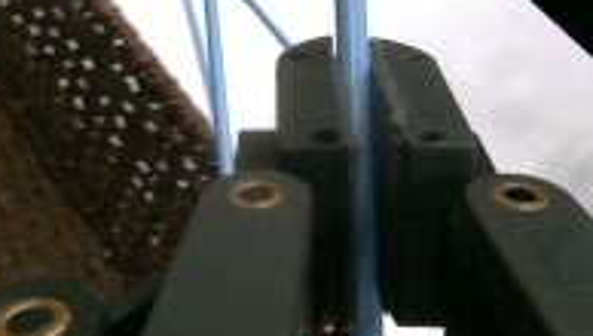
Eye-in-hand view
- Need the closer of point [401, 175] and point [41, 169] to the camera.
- Point [401, 175].
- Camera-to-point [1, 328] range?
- 61 mm.
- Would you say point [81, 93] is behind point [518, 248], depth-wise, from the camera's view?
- Yes.
